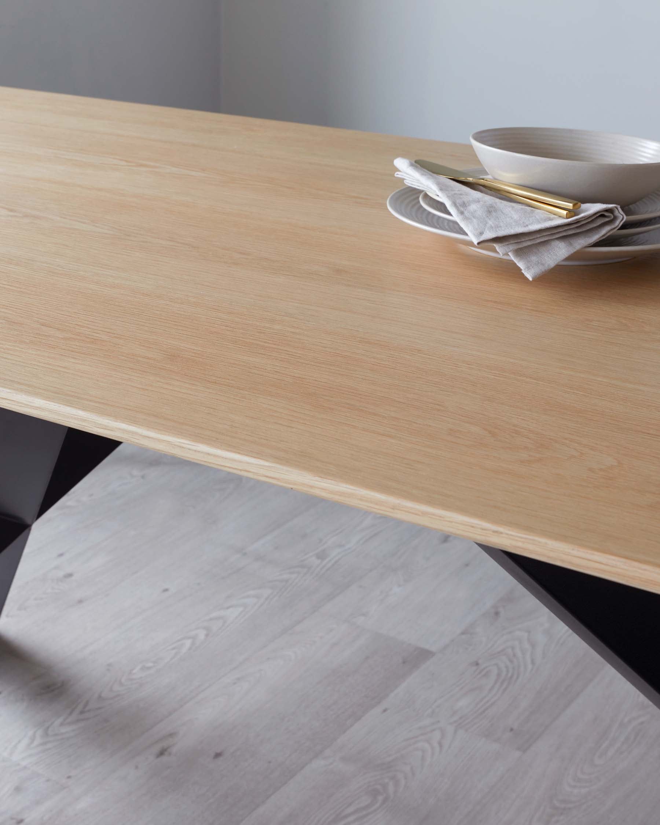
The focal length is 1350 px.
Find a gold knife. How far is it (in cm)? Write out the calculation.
Position in the image: (509, 190)
Endpoints: (415, 162), (578, 208)
Apparent size = sqrt((578 - 415)**2 + (208 - 162)**2) = 169 px
Physical size ~ 14.5 cm
Distance = focal length * physical size / apparent size = 1350 * 14.5 / 169 = 115.8 cm
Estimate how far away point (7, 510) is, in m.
1.319
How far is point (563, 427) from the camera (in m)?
0.907
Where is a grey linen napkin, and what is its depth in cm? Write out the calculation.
Position in the image: (515, 220)
Endpoints: (396, 176), (599, 240)
Apparent size = sqrt((599 - 396)**2 + (240 - 176)**2) = 213 px
Physical size ~ 17.6 cm
Distance = focal length * physical size / apparent size = 1350 * 17.6 / 213 = 111.5 cm
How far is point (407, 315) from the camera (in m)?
1.054
